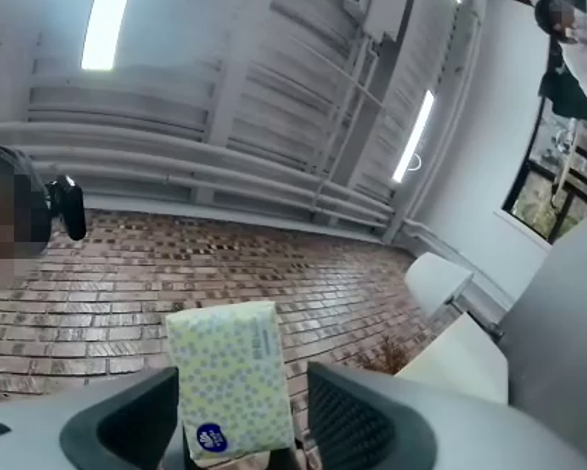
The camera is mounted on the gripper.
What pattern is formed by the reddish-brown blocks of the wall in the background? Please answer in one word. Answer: Brick
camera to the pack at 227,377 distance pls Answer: 4.9 inches
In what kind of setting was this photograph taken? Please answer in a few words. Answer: An indoor room with exposed pipes
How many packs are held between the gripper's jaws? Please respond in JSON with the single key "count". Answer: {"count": 1}
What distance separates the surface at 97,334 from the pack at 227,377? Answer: 26.6 inches
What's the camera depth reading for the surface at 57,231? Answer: 27.3 inches
